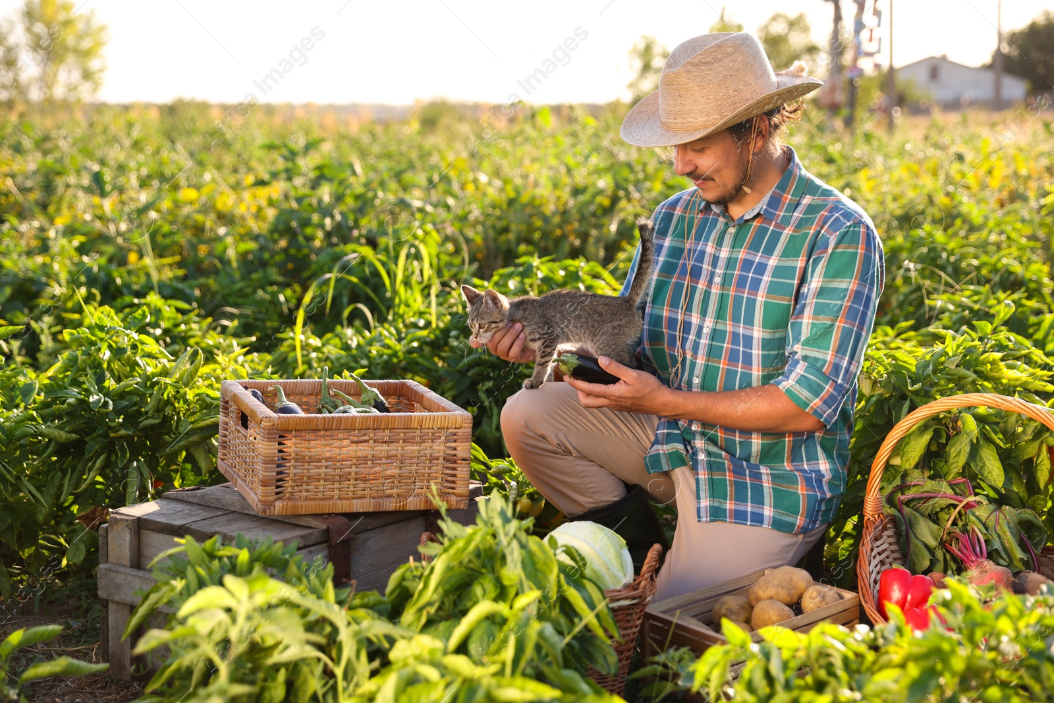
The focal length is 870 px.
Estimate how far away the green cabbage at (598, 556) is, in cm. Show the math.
Opposite edges: (569, 521), (629, 583)
True size ≈ 23.3 cm
Size in the image = √((629 - 569)² + (583 - 521)²) = 86 px
Distance = focal length · true size / size in the image = 870 · 23.3 / 86 = 235.7 cm
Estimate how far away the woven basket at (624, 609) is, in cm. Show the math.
Opposite edges: (656, 543), (607, 691)
True size ≈ 40.1 cm
Size in the image = √((656 - 607)² + (691 - 543)²) = 156 px
Distance = focal length · true size / size in the image = 870 · 40.1 / 156 = 223.6 cm
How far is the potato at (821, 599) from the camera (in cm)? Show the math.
Opposite edges: (802, 611), (842, 597)
True size ≈ 12.0 cm
Size in the image = √((842 - 802)² + (611 - 597)²) = 42 px
Distance = focal length · true size / size in the image = 870 · 12.0 / 42 = 248.6 cm
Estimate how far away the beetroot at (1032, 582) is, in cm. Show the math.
Opposite edges: (1014, 577), (1051, 580)
True size ≈ 10.3 cm
Size in the image = √((1051 - 1014)² + (580 - 577)²) = 37 px
Distance = focal length · true size / size in the image = 870 · 10.3 / 37 = 242.2 cm
